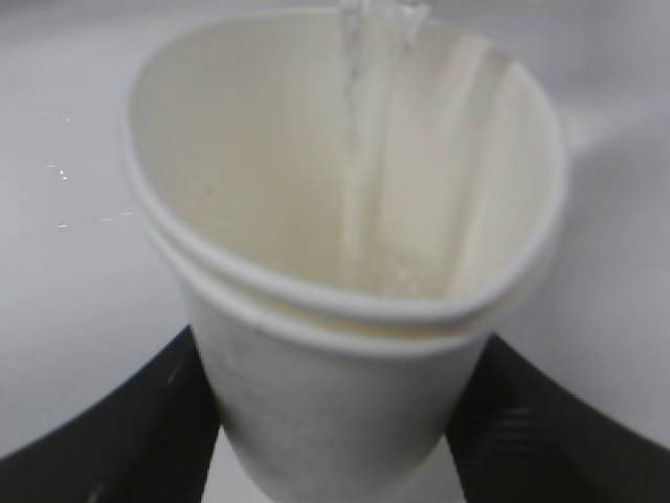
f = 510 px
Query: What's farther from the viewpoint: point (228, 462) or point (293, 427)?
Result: point (228, 462)
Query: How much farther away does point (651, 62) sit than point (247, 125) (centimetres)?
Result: 13.8 centimeters
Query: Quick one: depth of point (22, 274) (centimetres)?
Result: 21.4 centimeters
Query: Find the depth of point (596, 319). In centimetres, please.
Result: 17.0 centimeters
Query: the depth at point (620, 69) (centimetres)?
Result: 24.7 centimeters
